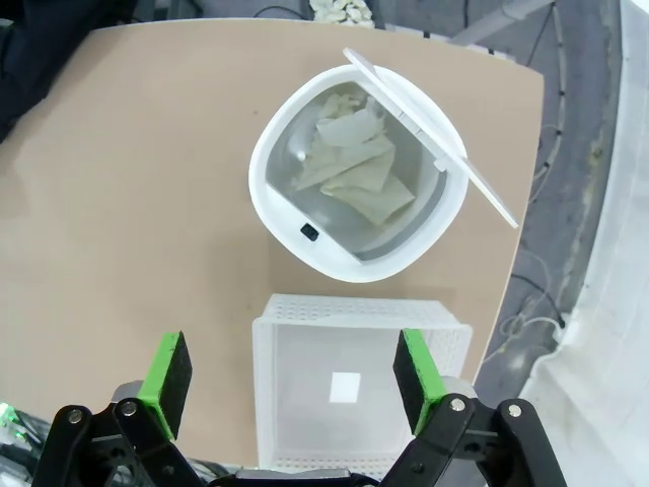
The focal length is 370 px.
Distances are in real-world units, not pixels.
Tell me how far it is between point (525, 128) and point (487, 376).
Approx. 1494 mm
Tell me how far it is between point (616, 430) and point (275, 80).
Approx. 1526 mm
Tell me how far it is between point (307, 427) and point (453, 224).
Approx. 326 mm
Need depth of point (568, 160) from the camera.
Approx. 1217 mm
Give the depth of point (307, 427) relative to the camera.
Approx. 467 mm
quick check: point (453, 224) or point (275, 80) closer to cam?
Point (275, 80)
